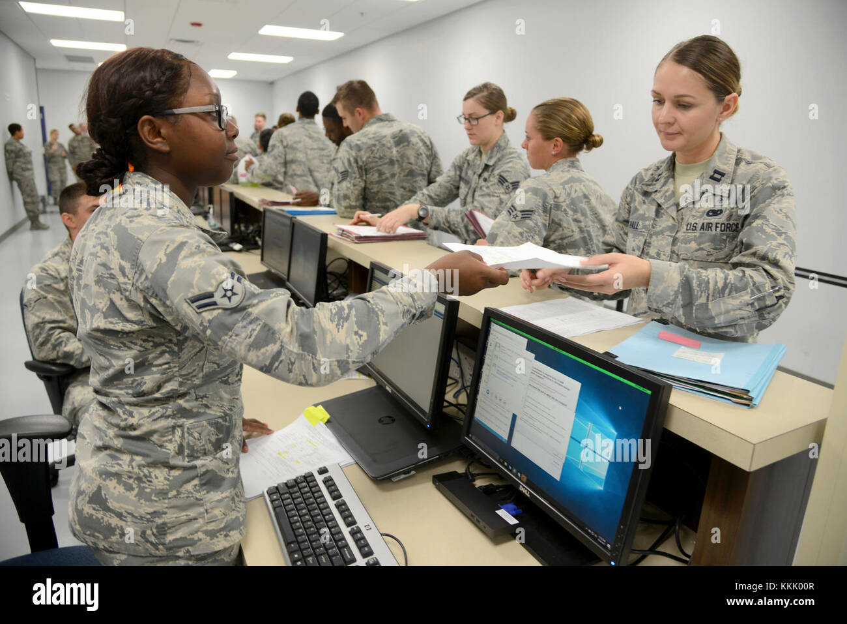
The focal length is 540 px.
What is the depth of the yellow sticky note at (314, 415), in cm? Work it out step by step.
Edge pixels: (311, 406), (325, 423)
True size ≈ 5.9 cm
Size in the image = √((325 − 311)² + (423 − 406)²) = 22 px
Depth = focal length × true size / size in the image = 540 × 5.9 / 22 = 144.8 cm
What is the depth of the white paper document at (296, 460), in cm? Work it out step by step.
Edge pixels: (244, 496), (352, 458)
True size ≈ 26.6 cm
Size in the image = √((352 − 244)² + (496 − 458)²) = 114 px
Depth = focal length × true size / size in the image = 540 × 26.6 / 114 = 126.0 cm
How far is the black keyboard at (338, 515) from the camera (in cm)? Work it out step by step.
Edge pixels: (266, 491), (399, 563)
True size ≈ 28.1 cm
Size in the image = √((399 − 266)² + (563 − 491)²) = 151 px
Depth = focal length × true size / size in the image = 540 × 28.1 / 151 = 100.5 cm
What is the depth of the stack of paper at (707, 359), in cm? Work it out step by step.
Edge pixels: (609, 351), (771, 381)
True size ≈ 26.2 cm
Size in the image = √((771 − 609)² + (381 − 351)²) = 165 px
Depth = focal length × true size / size in the image = 540 × 26.2 / 165 = 85.7 cm
